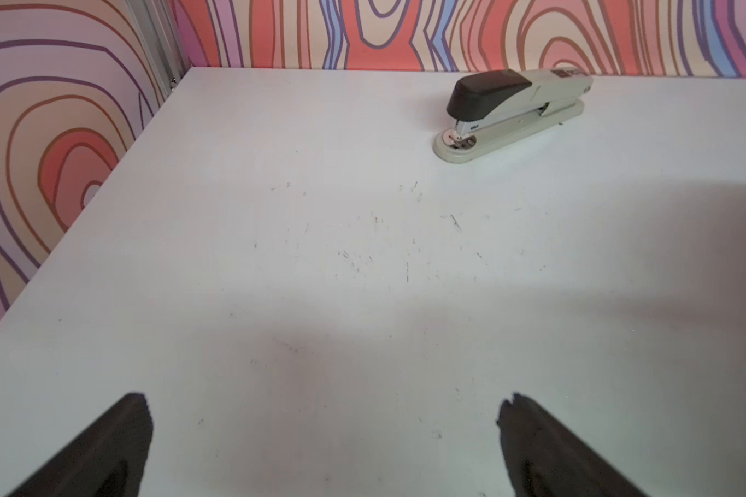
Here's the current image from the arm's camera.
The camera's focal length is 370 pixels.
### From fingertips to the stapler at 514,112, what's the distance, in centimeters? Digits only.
28.3

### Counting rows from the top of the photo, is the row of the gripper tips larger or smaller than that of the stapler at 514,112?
larger

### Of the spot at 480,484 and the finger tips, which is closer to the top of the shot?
the finger tips

